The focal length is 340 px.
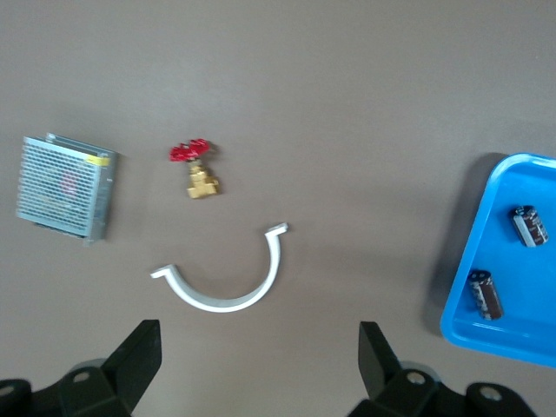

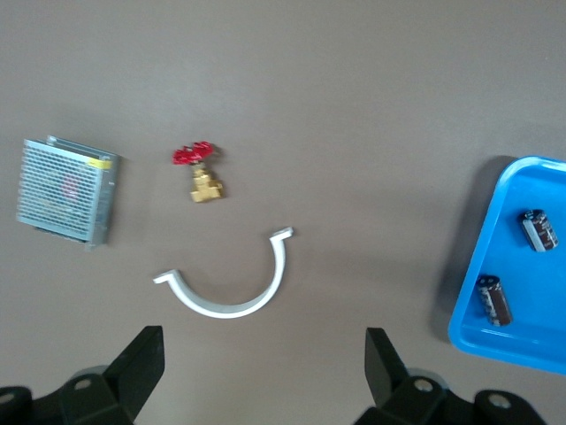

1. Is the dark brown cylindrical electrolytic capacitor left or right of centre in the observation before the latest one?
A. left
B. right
B
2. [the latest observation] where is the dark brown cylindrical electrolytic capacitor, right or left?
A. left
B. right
B
